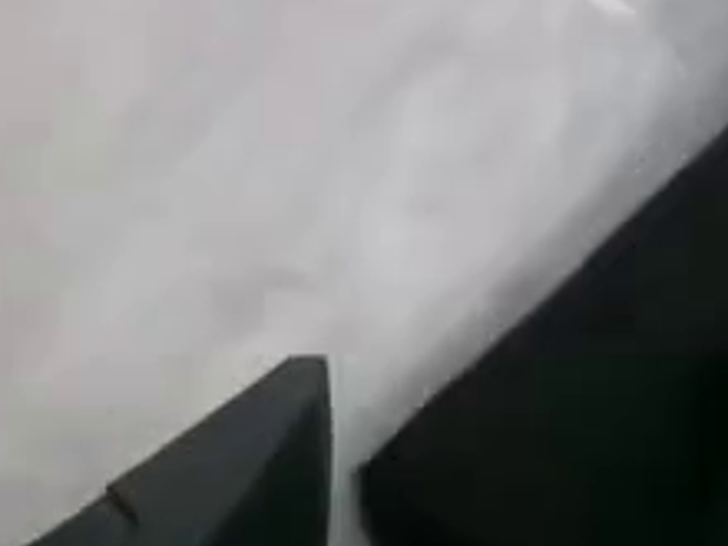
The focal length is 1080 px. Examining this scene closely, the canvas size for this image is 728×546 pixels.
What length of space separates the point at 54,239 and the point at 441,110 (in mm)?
56

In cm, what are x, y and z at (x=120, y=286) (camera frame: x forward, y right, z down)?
(13.1, -2.9, 0.1)

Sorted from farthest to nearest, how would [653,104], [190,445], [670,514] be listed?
[653,104] > [670,514] > [190,445]

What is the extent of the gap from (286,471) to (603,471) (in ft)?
0.142

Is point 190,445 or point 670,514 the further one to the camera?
point 670,514

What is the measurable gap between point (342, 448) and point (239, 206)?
0.033 metres

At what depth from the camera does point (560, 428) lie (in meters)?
0.119

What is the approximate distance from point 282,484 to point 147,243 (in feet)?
0.179

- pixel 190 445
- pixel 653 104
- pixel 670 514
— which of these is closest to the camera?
pixel 190 445

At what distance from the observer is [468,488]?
0.387 ft

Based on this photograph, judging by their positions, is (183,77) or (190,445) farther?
(183,77)

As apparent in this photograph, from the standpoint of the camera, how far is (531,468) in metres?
0.118

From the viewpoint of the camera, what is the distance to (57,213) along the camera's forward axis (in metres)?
0.131

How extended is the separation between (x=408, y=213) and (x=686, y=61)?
5.7 cm

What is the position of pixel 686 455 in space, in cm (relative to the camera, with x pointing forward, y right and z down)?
(11.7, 3.5, 2.0)

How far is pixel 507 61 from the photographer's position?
157 millimetres

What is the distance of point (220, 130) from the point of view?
0.461 feet

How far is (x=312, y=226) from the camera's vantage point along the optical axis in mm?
141

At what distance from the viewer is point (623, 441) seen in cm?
11.8

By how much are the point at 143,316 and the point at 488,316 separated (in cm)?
4.6

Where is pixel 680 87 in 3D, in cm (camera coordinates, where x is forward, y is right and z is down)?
(16.7, 5.0, -2.9)

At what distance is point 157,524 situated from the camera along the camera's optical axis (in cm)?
7.1

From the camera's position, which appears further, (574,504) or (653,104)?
(653,104)
